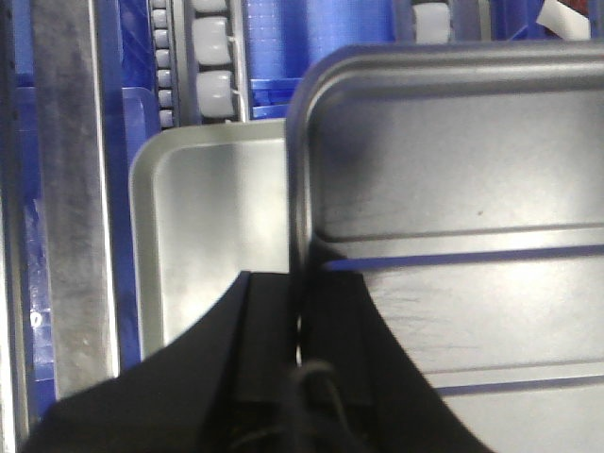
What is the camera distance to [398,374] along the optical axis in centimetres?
7.6

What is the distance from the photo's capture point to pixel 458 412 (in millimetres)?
145

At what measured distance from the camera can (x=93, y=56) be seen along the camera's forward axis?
0.890 ft

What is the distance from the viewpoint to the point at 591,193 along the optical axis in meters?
0.130

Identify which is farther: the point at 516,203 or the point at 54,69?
the point at 54,69

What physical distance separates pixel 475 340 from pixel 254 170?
0.652ft

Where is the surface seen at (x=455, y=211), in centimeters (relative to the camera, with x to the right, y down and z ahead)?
(4.5, 0.2, 12.8)

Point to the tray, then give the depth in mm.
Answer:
(453, 227), 129 mm

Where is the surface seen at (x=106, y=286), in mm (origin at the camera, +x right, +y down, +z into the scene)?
(-105, 46, 266)

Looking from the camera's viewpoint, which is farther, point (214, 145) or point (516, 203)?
point (214, 145)

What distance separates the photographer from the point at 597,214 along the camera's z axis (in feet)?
0.441

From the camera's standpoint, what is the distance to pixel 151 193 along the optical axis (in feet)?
1.040

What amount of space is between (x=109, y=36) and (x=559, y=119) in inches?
10.00

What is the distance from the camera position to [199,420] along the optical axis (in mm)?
58

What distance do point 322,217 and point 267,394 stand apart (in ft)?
0.187

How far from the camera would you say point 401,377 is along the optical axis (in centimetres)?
7.5

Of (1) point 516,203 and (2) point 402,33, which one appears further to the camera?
(2) point 402,33

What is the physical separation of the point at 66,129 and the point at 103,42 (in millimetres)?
57
